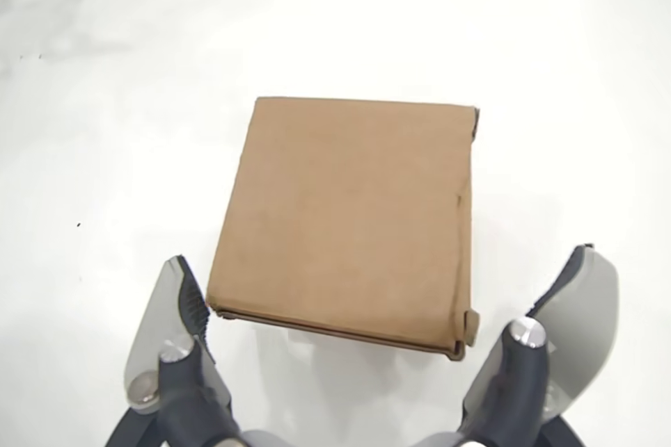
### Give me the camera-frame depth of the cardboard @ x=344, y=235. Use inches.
4.2 inches

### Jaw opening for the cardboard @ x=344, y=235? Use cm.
8.3 centimeters

